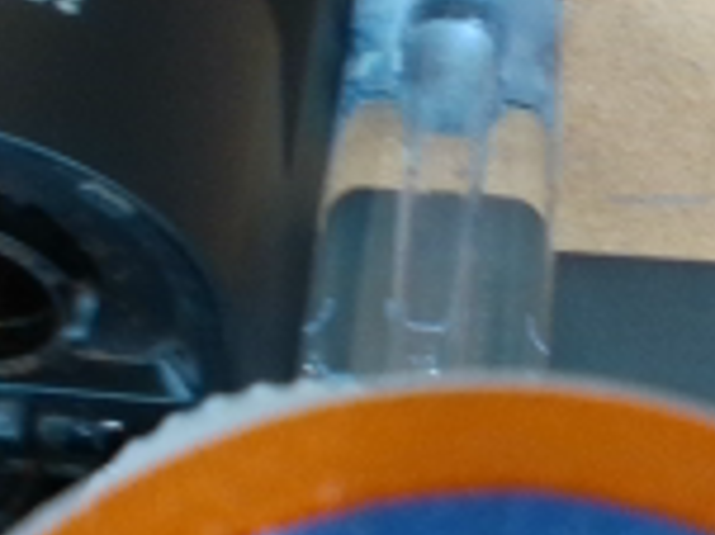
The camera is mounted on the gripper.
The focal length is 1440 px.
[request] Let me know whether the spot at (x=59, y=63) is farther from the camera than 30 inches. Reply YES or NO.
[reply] NO
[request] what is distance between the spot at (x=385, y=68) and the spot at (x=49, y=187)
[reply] Roughly 9.9 inches in a straight line.
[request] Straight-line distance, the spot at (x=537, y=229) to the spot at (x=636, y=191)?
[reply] About 8.3 inches.
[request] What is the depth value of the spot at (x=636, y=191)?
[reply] Roughly 26.4 inches from the viewpoint.
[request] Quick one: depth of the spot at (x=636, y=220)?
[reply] Somewhere near 27.0 inches.
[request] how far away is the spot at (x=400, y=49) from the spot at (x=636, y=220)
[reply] Close to 8.3 inches.
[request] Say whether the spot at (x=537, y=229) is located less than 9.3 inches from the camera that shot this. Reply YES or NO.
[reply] NO
